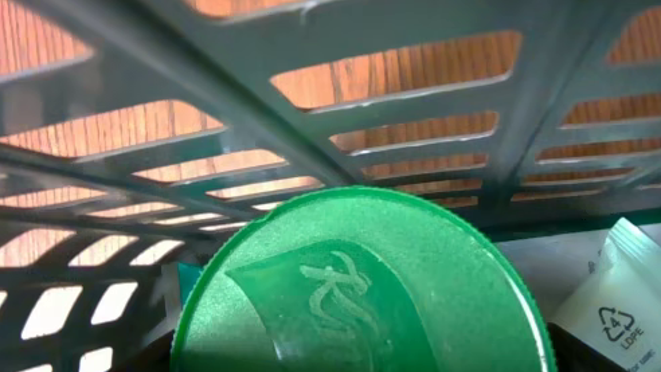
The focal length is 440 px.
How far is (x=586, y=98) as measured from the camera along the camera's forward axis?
6.2 centimetres

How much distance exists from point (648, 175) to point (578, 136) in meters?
0.048

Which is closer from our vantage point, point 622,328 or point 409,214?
point 409,214

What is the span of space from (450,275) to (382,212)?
16 mm

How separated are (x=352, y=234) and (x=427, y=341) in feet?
0.073

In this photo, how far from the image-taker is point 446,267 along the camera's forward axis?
73 millimetres

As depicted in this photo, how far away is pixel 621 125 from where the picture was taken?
0.074 metres

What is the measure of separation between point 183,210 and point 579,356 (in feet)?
0.314

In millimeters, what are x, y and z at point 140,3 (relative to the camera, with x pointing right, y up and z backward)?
(-17, 16, -40)

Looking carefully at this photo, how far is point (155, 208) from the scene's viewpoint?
0.113 meters

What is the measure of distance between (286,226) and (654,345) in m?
0.112

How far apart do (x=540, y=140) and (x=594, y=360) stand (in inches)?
1.59

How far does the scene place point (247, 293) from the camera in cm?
7.9

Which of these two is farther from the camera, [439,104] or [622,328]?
[622,328]

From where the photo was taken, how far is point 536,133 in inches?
3.01

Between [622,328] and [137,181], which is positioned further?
[622,328]

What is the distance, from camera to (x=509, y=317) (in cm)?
7.0

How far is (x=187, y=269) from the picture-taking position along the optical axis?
0.534ft

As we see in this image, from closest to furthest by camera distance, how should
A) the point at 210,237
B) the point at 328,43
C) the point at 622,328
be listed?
1. the point at 328,43
2. the point at 622,328
3. the point at 210,237

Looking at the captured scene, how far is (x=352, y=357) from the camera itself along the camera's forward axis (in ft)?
0.244

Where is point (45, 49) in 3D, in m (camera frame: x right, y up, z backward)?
(-0.152, 0.073, -0.246)

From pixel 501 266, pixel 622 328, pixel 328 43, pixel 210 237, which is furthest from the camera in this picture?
pixel 210 237

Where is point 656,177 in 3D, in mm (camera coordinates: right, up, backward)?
(89, 2, -111)
